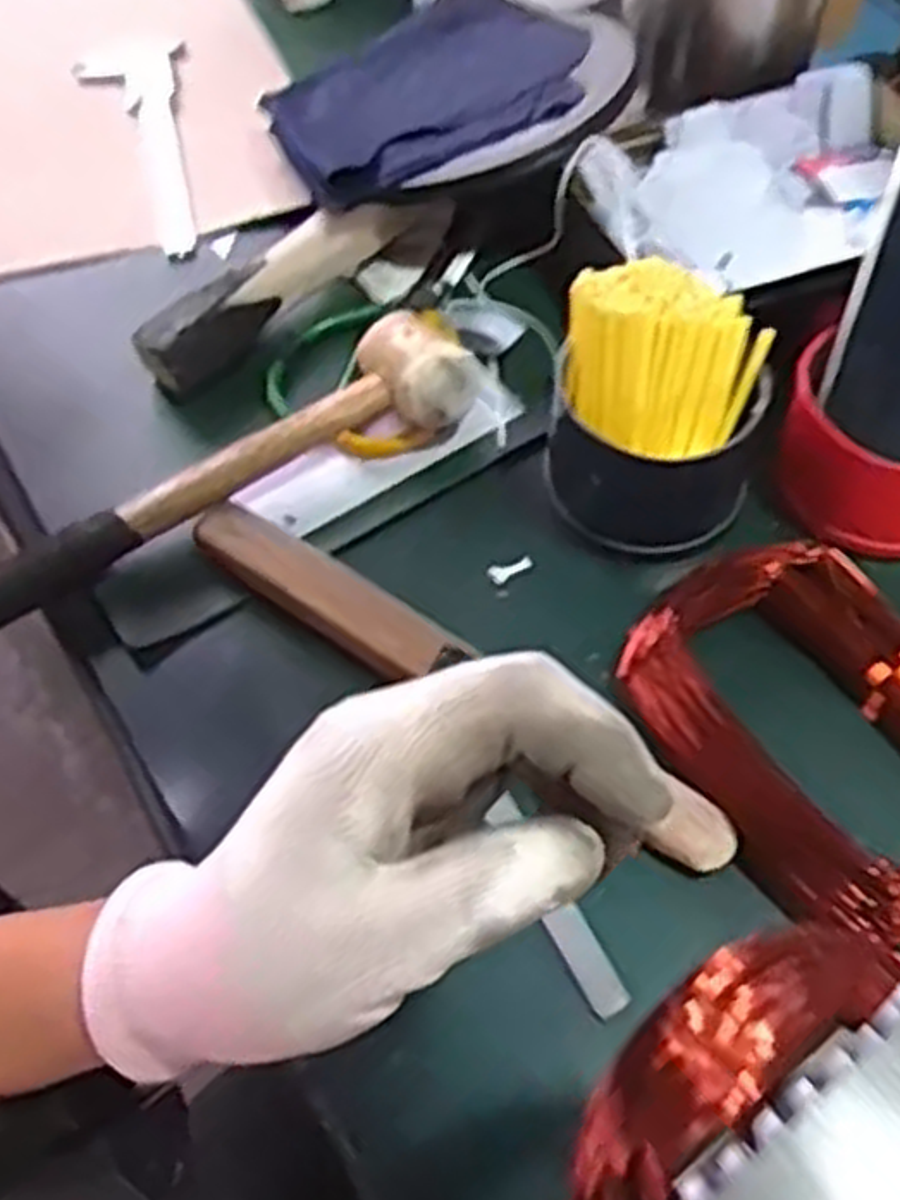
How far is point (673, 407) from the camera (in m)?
0.525
